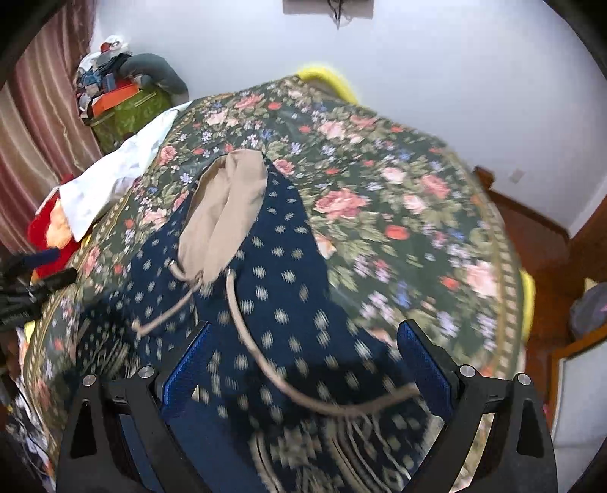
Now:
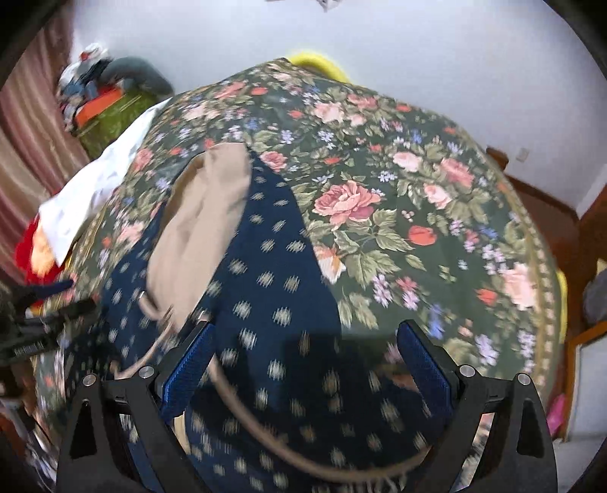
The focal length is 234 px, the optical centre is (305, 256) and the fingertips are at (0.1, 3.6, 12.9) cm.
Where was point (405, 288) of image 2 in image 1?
[379, 267]
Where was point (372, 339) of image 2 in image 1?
[352, 300]
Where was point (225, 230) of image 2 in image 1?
[248, 216]
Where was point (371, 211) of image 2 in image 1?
[358, 212]
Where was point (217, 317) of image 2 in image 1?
[240, 275]
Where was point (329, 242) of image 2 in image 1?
[324, 232]
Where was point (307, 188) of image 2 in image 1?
[310, 192]
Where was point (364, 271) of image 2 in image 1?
[349, 253]
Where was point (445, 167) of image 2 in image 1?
[425, 181]
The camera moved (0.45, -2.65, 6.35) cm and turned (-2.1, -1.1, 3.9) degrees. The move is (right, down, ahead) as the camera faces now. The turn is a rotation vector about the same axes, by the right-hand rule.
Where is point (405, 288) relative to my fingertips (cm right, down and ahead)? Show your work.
Match in image 1: (379, 267)
Lens distortion: small
With the camera's turn undone = (379, 267) rotated by (2.1, 1.1, -3.9) degrees = (384, 253)
Disparity in y = 253 - 288 = -35 px
Pixels from centre = 253 - 256 = -3 px
Depth = (focal length * move down - pixels from centre * move ahead) / disparity = (234 * (-2.65) - (-3) * 6.35) / (-35) = (-620.1 - (-19.05)) / (-35) = -601.05 / (-35) = 17.2 cm
Right of the camera ≈ 7.9 cm
Down from the camera ≈ 2.6 cm
From the fingertips = (right, down, depth) - fingertips = (7.9, 2.6, 17.2) - (0.1, 3.6, 12.9) = (7.8, -1.0, 4.3) cm
Between the fingers? no
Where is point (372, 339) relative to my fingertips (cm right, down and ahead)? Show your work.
Match in image 1: (352, 300)
Lens distortion: too large to triangulate
Depth by eye ≈ 14.1 cm
Right of the camera ≈ 4.3 cm
Down from the camera ≈ 5.5 cm
From the fingertips = (right, down, depth) - fingertips = (4.3, 5.5, 14.1) - (0.1, 3.6, 12.9) = (4.2, 1.9, 1.2) cm
Between the fingers? no
